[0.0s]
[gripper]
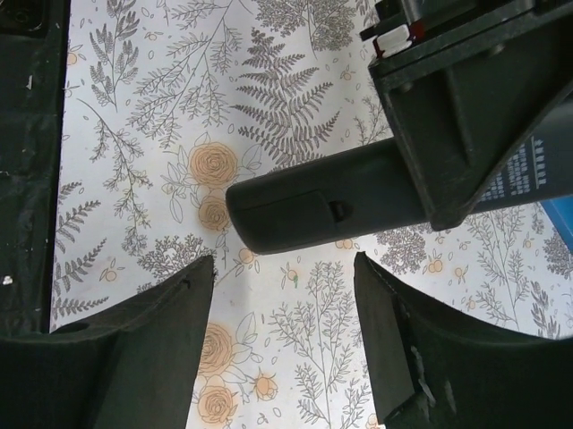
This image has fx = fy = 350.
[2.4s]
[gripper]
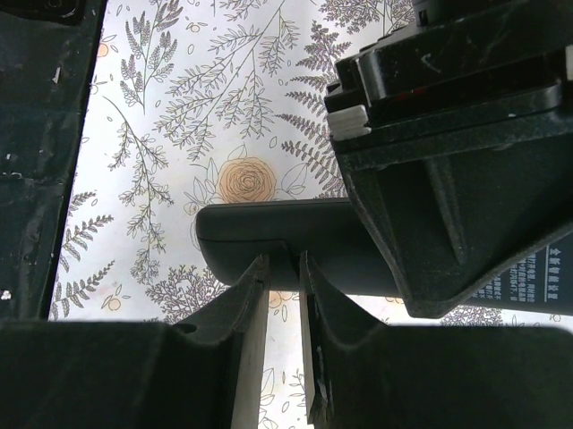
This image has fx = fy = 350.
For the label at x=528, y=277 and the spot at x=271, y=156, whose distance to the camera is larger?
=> the spot at x=271, y=156
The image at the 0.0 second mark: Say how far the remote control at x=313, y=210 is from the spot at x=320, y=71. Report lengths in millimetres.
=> 207 mm
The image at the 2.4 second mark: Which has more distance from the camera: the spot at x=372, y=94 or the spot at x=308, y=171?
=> the spot at x=308, y=171
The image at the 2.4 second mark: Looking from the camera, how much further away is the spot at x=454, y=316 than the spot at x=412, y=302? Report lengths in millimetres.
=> 122 mm
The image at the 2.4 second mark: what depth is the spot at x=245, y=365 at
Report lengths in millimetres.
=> 67 mm
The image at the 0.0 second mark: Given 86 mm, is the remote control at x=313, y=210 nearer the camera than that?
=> no
